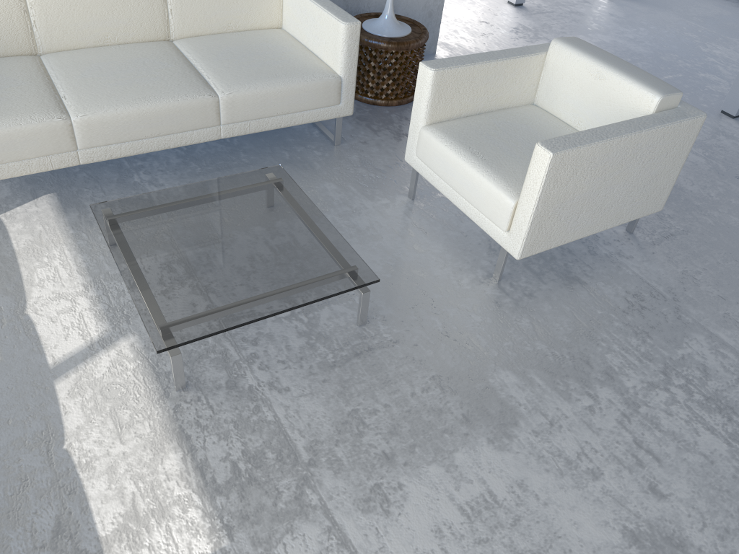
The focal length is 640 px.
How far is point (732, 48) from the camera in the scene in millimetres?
4774

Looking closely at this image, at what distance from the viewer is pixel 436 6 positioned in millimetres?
3912

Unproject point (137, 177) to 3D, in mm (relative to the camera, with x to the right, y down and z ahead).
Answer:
(-990, -423, 2731)

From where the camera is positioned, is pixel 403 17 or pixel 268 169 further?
pixel 403 17

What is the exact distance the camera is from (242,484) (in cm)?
170

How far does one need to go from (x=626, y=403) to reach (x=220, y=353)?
1.30m

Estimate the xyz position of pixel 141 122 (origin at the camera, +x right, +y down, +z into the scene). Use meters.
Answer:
(-0.89, -0.60, 2.49)

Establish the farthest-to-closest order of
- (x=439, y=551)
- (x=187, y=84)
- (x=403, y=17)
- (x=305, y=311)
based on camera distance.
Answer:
(x=403, y=17) → (x=187, y=84) → (x=305, y=311) → (x=439, y=551)

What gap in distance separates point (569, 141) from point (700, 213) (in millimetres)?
1249

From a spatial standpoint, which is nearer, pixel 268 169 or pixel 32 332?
pixel 32 332

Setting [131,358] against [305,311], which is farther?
[305,311]

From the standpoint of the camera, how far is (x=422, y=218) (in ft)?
8.89

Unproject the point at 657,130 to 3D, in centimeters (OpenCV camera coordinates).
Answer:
(101, -51, 224)

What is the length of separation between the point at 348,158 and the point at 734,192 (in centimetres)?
189

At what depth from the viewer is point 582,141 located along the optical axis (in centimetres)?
209

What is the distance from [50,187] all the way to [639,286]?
7.87 feet

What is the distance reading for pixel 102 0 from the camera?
271 cm

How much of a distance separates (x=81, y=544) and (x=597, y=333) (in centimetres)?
173

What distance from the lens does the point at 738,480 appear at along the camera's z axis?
1.86 metres

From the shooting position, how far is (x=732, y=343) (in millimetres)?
2305

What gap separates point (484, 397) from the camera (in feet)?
6.57

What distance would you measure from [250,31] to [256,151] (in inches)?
24.4

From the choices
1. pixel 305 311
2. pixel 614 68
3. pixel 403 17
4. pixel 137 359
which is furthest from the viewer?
pixel 403 17
